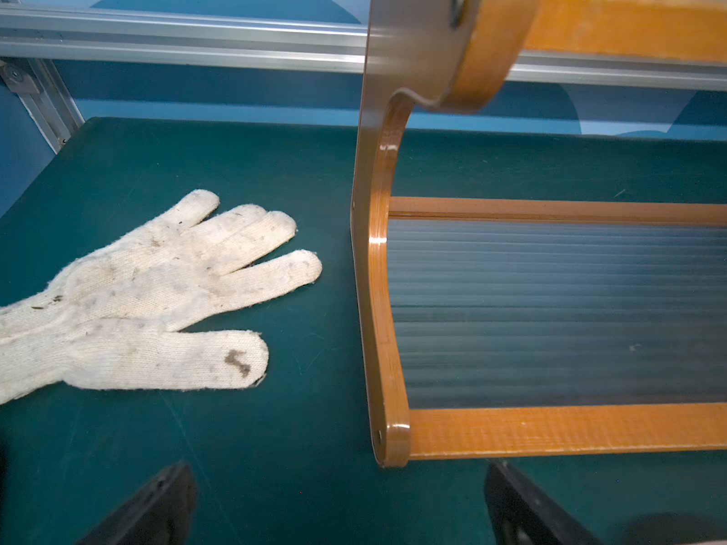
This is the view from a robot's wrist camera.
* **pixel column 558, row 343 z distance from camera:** 7.6 inches
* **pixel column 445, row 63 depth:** 2.6 inches
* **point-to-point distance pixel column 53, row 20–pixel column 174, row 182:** 6.3 inches
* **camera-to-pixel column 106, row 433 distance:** 5.4 inches
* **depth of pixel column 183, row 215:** 9.2 inches
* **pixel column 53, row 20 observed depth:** 10.1 inches
